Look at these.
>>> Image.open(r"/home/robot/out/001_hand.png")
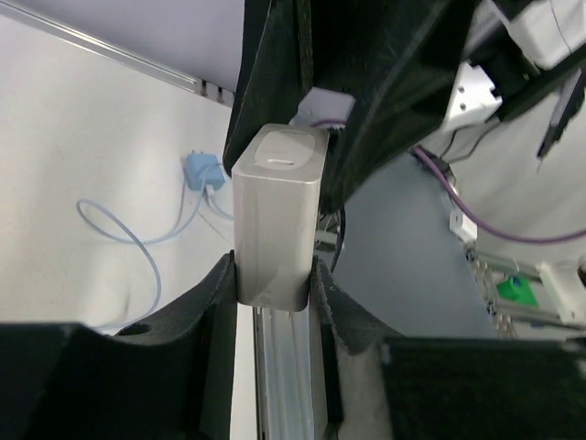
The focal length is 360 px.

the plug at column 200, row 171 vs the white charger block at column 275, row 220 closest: white charger block
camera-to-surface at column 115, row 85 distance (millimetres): 489
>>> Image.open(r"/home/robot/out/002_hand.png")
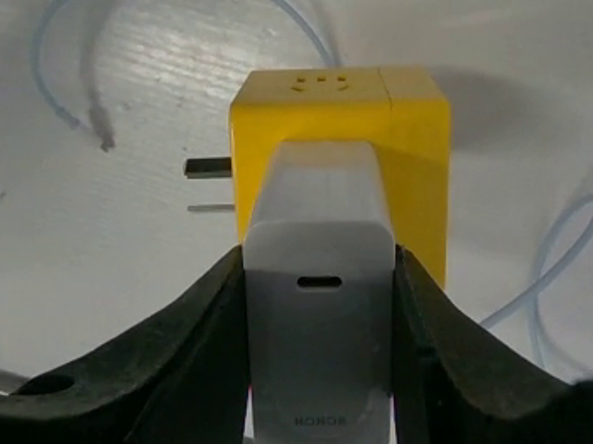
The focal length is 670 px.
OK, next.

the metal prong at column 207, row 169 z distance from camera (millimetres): 298
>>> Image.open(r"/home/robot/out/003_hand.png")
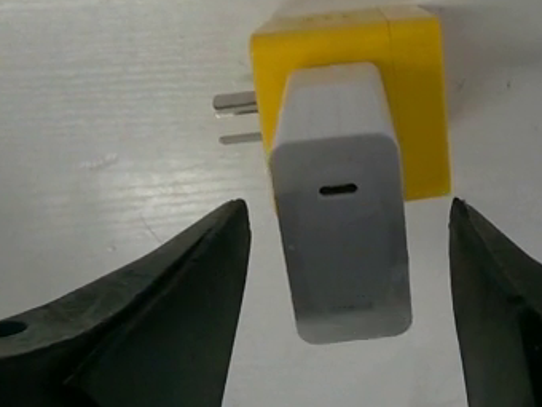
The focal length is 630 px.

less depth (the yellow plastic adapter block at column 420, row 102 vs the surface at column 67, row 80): yellow plastic adapter block at column 420, row 102
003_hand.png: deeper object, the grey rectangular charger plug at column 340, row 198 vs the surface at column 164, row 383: grey rectangular charger plug at column 340, row 198
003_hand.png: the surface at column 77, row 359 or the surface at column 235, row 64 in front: surface at column 77, row 359
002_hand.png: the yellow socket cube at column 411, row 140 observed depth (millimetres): 169
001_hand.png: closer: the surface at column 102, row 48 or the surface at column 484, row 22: surface at column 484, row 22
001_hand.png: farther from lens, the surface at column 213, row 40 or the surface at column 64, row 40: surface at column 213, row 40
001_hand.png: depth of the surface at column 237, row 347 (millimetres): 110
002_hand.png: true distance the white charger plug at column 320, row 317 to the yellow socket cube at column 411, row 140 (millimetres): 62
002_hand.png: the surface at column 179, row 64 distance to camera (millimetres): 286
